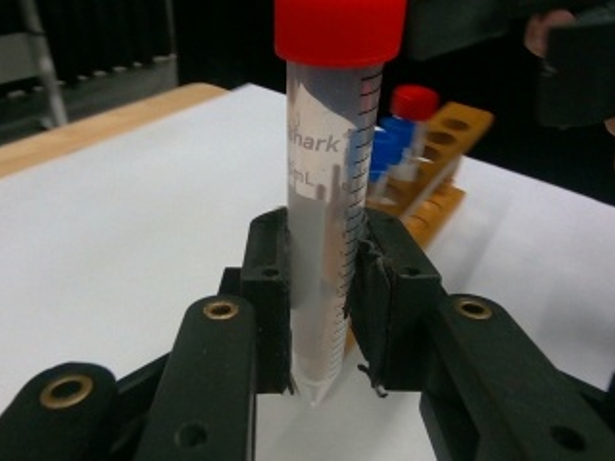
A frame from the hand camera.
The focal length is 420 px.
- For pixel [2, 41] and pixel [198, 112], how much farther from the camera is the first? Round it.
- About 92 centimeters.
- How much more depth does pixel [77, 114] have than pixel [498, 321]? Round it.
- About 176 centimeters.
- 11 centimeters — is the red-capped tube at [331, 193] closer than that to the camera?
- Yes.
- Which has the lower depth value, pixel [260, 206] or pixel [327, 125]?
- Pixel [327, 125].
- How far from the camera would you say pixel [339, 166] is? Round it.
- About 7 centimeters.
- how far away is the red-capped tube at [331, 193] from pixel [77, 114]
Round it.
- About 211 centimeters.
